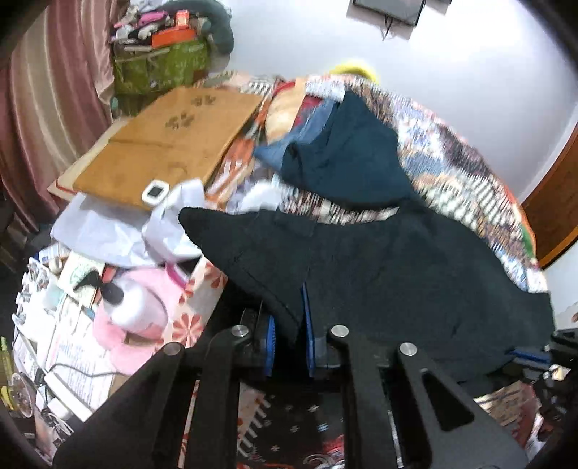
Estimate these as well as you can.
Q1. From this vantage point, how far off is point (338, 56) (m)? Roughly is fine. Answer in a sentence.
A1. The distance between the lens and point (338, 56) is 1.06 metres.

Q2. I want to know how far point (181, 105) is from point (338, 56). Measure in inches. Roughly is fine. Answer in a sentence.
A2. distance from point (181, 105) to point (338, 56) is roughly 44 inches

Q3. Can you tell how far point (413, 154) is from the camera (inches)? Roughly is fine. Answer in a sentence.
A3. The depth of point (413, 154) is 19 inches.

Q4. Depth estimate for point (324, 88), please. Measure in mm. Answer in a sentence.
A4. The z-distance from the camera to point (324, 88) is 557 millimetres.

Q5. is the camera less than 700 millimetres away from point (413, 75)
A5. nope

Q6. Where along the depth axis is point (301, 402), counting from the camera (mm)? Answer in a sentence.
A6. From the lens, point (301, 402) is about 133 millimetres away.

